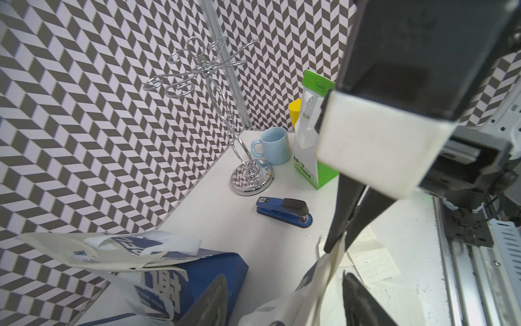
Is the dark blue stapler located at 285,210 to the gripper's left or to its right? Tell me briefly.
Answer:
Confirmed: right.
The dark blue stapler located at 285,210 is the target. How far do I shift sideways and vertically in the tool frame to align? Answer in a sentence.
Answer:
Shift 22 mm right and 189 mm down.
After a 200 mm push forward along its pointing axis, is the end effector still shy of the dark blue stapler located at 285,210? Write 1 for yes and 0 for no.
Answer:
1
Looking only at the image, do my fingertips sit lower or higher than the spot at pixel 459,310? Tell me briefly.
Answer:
In the image, the fingertips appear higher than the spot at pixel 459,310.
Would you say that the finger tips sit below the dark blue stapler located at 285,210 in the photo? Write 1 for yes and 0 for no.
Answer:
1.
